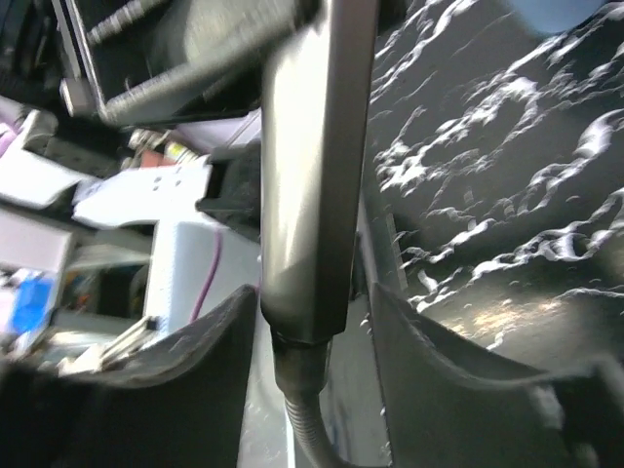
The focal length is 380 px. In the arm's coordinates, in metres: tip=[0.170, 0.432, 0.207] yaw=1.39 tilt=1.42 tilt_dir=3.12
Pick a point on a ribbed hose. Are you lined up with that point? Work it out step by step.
Ribbed hose: at (304, 409)
Where the gripper would land if it went straight down: (505, 351)
Offset right in the picture ≈ -0.002 m
Offset up in the picture ≈ -0.043 m
Picture right, in the arm's axes = (cos(yaw), sin(yaw)) = (cos(1.39), sin(1.39)) = (0.180, 0.984)
Picture up, in the arm's axes = (-sin(yaw), cos(yaw)) = (-0.984, 0.180)
Move = offset right · picture right + offset up · picture up = -0.002 · (0.180, 0.984) + (-0.043) · (-0.984, 0.180) = (0.042, -0.010) m
Goal = tip + move = (0.170, 0.432) + (0.042, -0.010) = (0.212, 0.422) m
Length of the move = √(0.042² + (-0.010)²) = 0.043 m
Lined up (within 0.02 m)? 0.043 ≥ 0.02, so no
